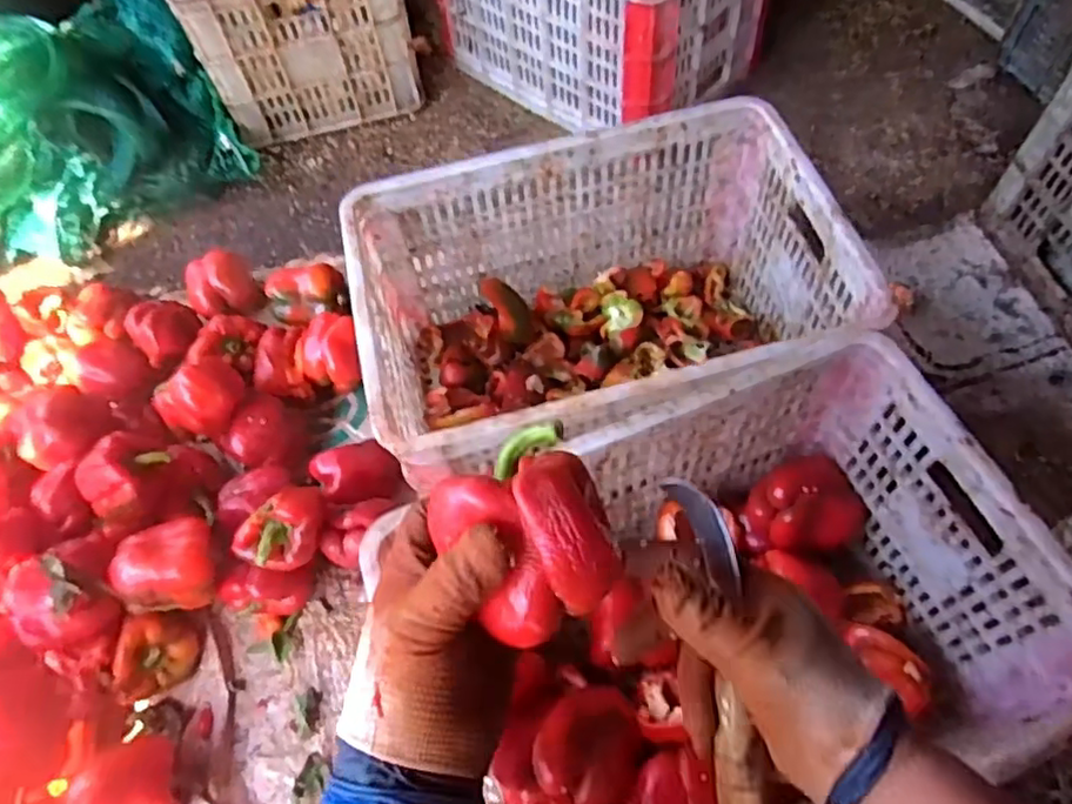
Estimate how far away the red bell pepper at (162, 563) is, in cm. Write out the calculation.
Edge pixels: (107, 569), (217, 568)
Actual span ≈ 12.2 cm
Apparent span = √((217 - 107)² + (569 - 568)²) = 110 px
Focal length ≈ 730 px
Depth = focal length × actual span / apparent span = 730 × 12.2 / 110 = 81.0 cm
